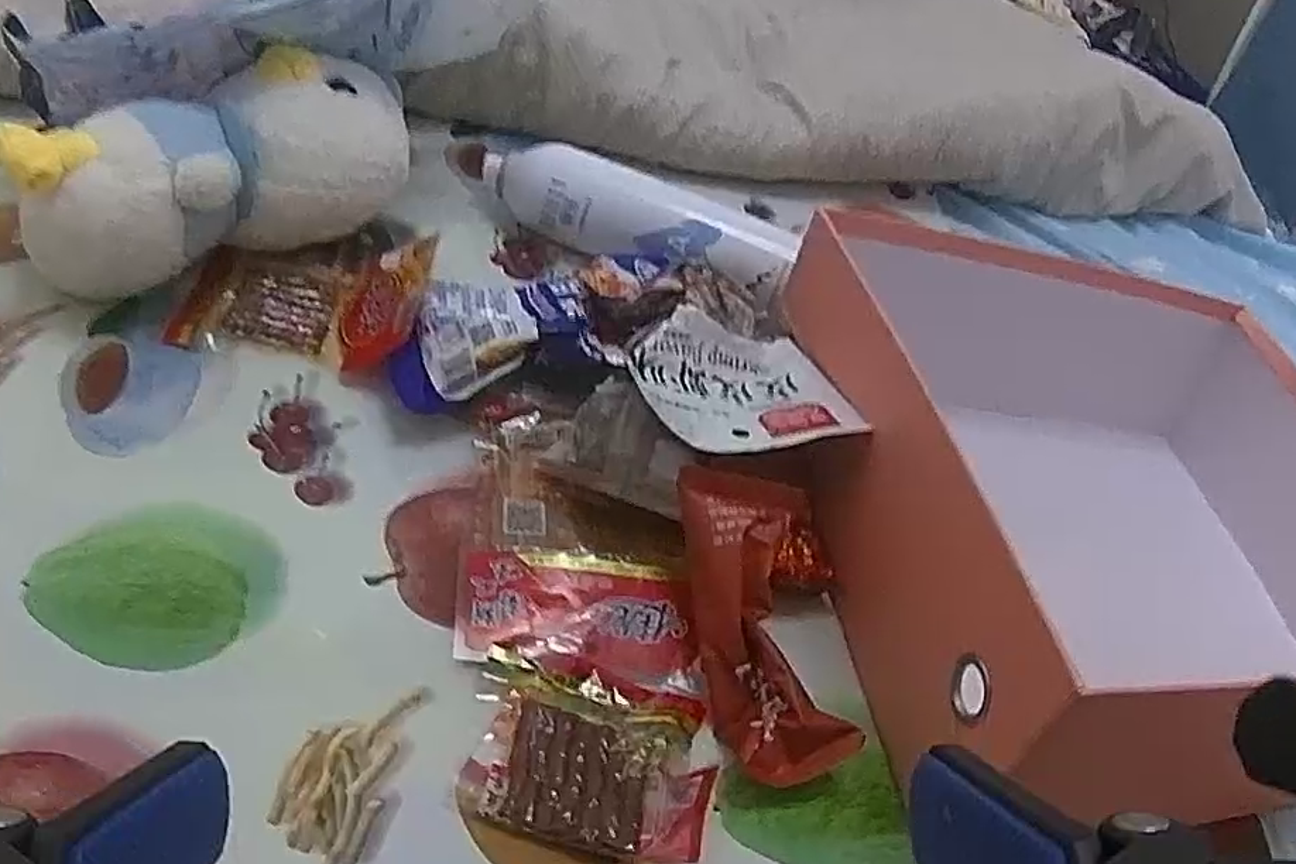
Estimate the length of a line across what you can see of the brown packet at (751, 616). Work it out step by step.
Physical size ≈ 13.4 cm
Endpoints: (703, 469), (805, 780)
Size in pixels = sqrt((805 - 703)^2 + (780 - 469)^2) = 327 px
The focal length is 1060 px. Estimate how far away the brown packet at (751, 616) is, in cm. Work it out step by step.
Depth = focal length * physical size / size in pixels = 1060 * 13.4 / 327 = 43.4 cm
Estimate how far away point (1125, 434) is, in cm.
65.3
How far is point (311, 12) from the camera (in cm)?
50.7
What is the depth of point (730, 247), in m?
0.601
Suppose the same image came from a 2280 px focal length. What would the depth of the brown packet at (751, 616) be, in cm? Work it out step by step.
Depth = focal length * physical size / size in pixels = 2280 * 13.4 / 327 = 93.4 cm
